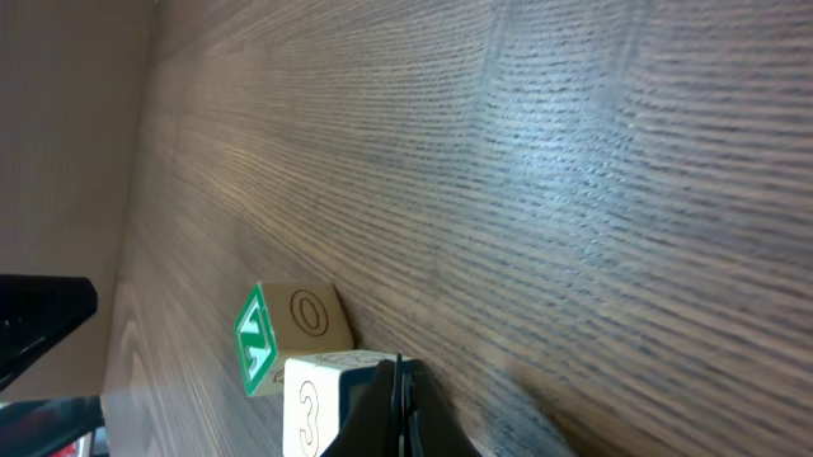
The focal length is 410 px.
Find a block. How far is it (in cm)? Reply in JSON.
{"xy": [292, 321], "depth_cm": 13.7}
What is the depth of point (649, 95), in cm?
8.1
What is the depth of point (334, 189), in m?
0.17
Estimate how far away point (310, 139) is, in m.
0.18
